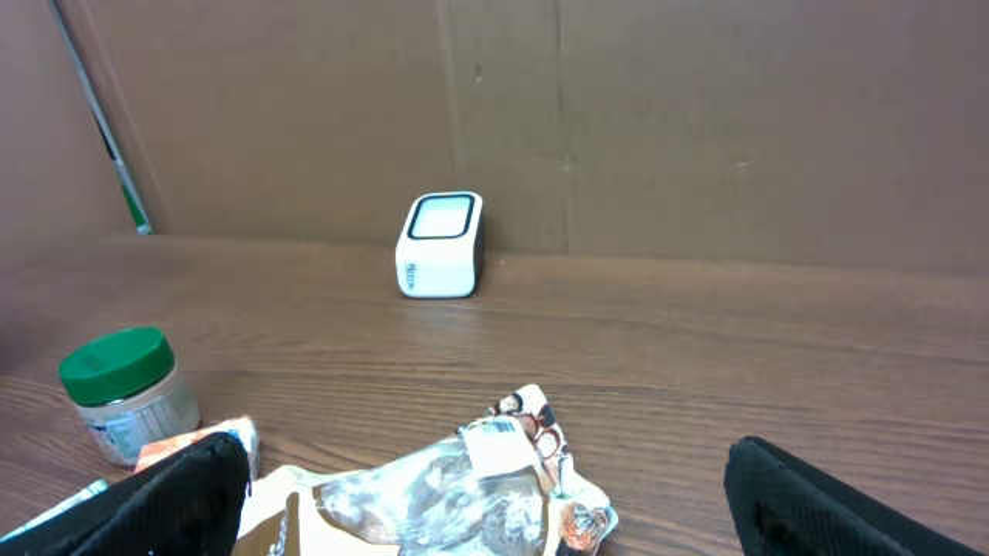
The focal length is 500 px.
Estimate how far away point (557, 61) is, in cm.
55.6
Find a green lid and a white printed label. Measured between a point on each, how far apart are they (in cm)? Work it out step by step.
Green lid: pixel (125, 360), depth ≈ 34.6 cm
White printed label: pixel (499, 447), depth ≈ 30.9 cm
Difference in the image plane ≈ 26.4 cm
Depth difference = 34.6 − 30.9 = 3.7 cm
Distance = √(difference in the image plane² + depth difference²) = √(26.4² + 3.7²) = 26.7 cm
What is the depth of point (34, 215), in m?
0.890
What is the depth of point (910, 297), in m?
0.467
